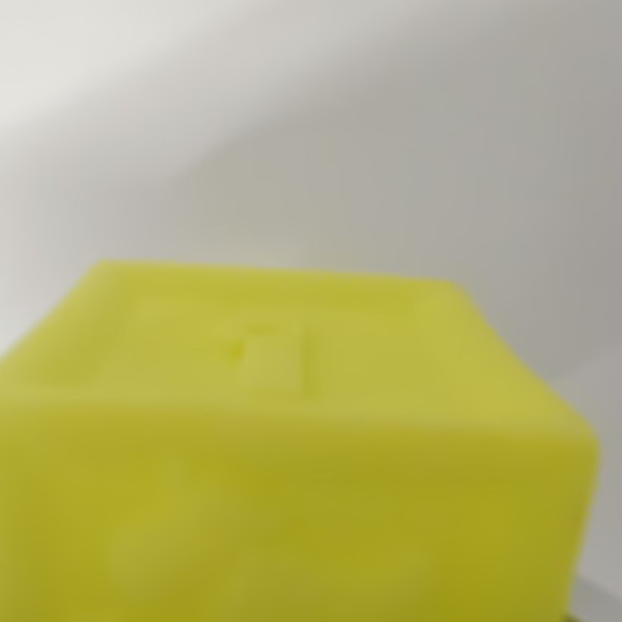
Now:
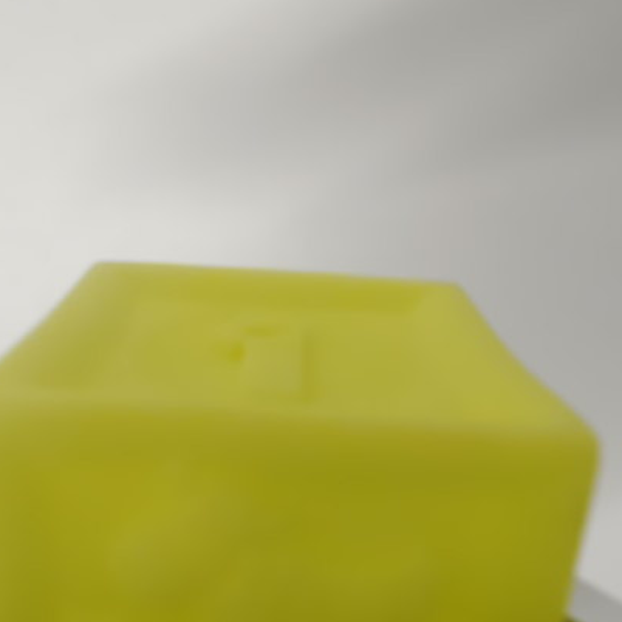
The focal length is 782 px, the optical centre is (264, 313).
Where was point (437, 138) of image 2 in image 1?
[574, 189]
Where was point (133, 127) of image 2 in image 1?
[13, 170]
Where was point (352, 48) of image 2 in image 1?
[420, 22]
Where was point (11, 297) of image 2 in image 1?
out of view
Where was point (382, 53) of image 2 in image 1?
[479, 31]
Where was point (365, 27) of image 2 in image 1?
out of view
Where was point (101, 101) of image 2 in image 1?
out of view
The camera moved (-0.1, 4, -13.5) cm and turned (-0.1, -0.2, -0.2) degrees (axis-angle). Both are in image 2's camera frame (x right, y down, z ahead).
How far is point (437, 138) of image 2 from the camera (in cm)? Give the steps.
Match in image 1: (574, 189)
Lens distortion: small
Without the rotation = (574, 189) rotated by (0.1, 0.2, 0.2) degrees = (578, 189)
Disparity in x = 578 - 437 = 141 px
Pixels from centre = 578 - 264 = 314 px
Depth = (focal length × move right - pixels from centre × move ahead) / disparity = (782 × (-0.1) - 314 × (-13.5)) / 141 = (-78.2 - (-4239)) / 141 = 4160.8 / 141 = 29.5 cm
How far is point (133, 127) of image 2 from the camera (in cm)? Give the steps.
Match in image 1: (13, 170)
Lens distortion: small
Without the rotation = (13, 170) rotated by (0.1, 0.2, 0.2) degrees = (16, 168)
Disparity in x = 16 - 133 = -117 px
Pixels from centre = 16 - 264 = -248 px
Depth = (focal length × move right - pixels from centre × move ahead) / disparity = (782 × (-0.1) - (-248) × (-13.5)) / (-117) = (-78.2 - 3348) / (-117) = -3426.2 / (-117) = 29.3 cm
